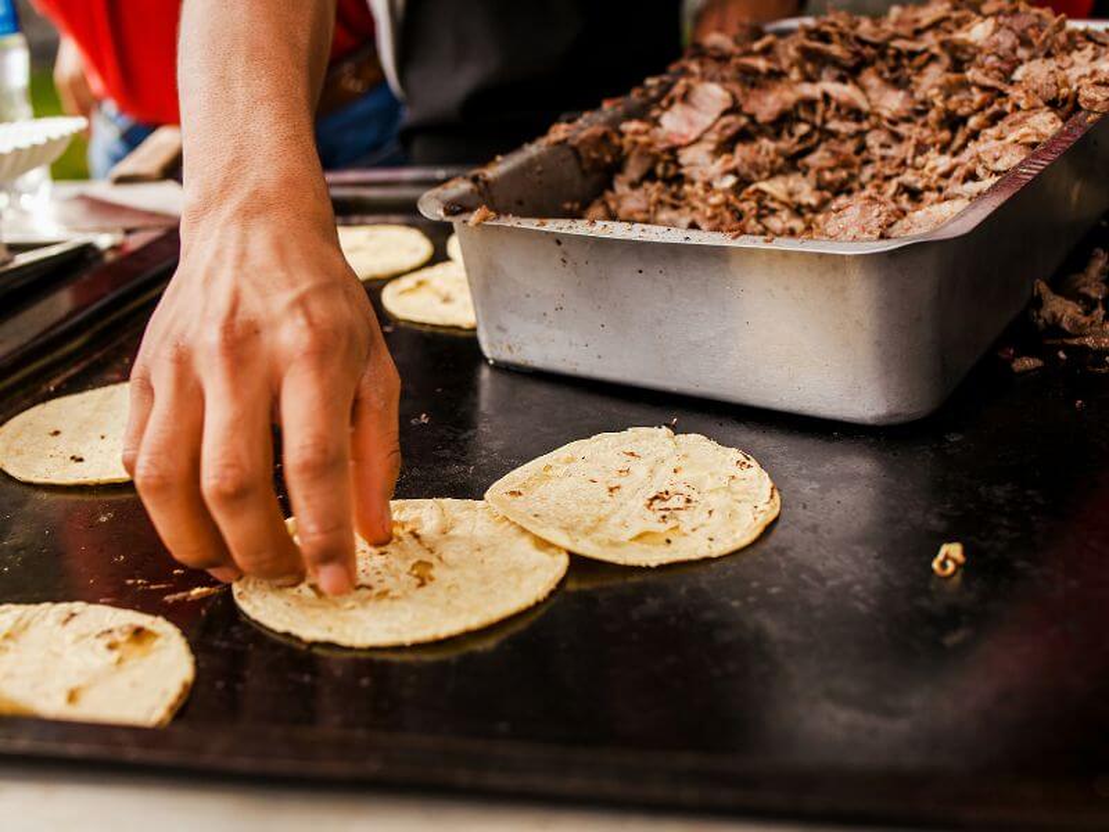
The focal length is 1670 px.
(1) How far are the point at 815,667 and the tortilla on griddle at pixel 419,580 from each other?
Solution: 7.0 in
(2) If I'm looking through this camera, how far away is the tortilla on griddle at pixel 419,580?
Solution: 28.4 in
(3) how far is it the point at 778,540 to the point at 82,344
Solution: 18.4 in
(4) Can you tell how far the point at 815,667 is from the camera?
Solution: 25.6 in
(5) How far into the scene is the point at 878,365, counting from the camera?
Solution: 30.1 in
